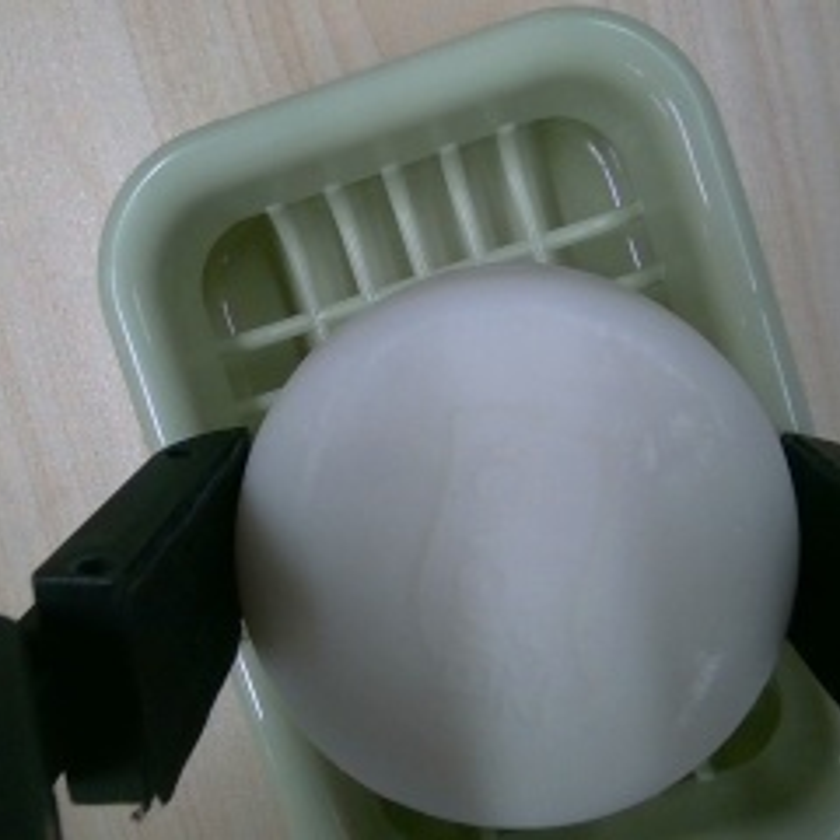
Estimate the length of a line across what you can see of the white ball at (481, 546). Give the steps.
Real size: about 5.6 cm
Edges: (239, 546), (796, 546)
Size in the image = 796 - 239 = 557 px
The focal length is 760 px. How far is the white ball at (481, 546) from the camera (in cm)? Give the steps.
Distance = focal length * real size / size in the image = 760 * 5.6 / 557 = 7.6 cm
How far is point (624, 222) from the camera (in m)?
0.111
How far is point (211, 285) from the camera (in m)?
0.116
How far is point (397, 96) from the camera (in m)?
0.096
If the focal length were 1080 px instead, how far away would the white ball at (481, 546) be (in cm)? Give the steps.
Distance = focal length * real size / size in the image = 1080 * 5.6 / 557 = 10.9 cm
